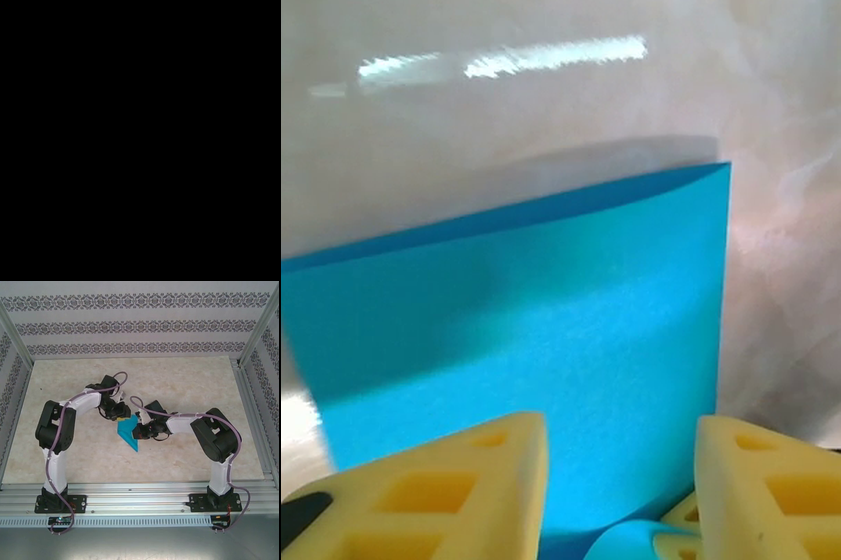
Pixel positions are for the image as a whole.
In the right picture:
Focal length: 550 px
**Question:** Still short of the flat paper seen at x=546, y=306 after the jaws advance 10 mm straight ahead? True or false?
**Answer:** True

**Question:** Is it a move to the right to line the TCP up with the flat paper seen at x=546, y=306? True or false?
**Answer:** False

